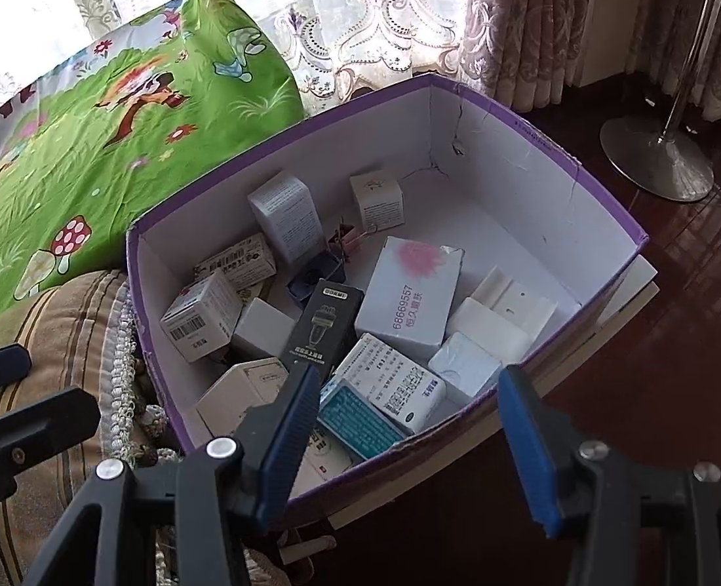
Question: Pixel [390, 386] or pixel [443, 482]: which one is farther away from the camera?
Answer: pixel [443, 482]

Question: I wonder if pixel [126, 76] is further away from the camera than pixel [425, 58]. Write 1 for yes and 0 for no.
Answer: 0

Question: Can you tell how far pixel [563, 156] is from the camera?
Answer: ~24.7 centimeters

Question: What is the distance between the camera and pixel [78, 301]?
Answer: ~22.4 centimeters

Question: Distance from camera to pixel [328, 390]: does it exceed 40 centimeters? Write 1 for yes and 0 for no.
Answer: 0

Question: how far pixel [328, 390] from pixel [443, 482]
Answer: ~61.9 centimeters

